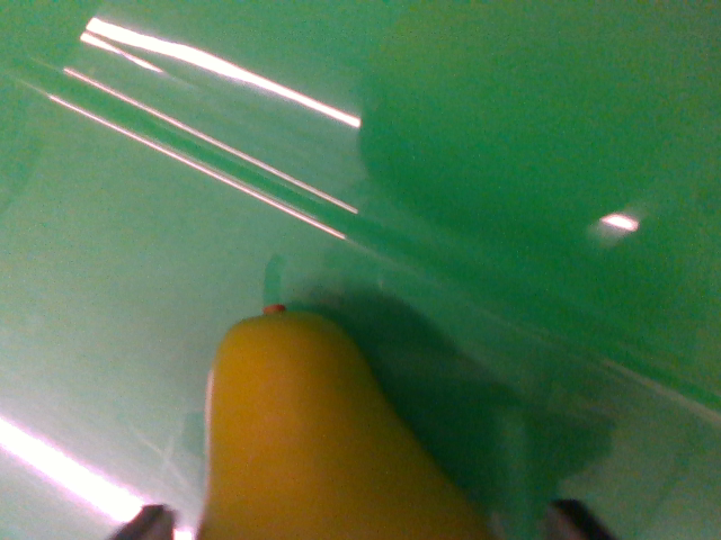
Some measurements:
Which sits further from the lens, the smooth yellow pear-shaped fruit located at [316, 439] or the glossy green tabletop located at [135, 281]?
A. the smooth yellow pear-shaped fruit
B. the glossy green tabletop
B
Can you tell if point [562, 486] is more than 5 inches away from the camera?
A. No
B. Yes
B
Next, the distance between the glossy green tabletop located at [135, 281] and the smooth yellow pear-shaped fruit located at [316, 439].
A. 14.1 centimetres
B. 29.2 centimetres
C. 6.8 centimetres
C
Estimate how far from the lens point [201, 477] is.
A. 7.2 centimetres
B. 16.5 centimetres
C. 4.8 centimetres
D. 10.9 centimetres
B
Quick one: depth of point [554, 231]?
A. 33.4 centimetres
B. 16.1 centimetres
B
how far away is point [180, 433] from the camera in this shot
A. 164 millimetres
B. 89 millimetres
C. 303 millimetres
A
